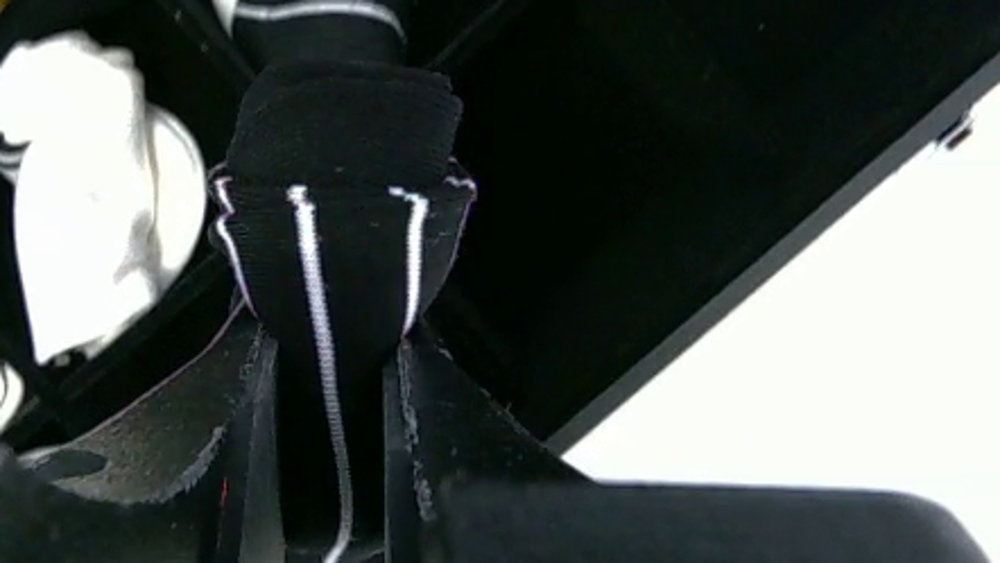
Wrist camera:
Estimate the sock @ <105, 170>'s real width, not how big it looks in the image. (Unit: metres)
about 0.055 metres

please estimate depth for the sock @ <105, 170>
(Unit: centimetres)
about 22.7 centimetres

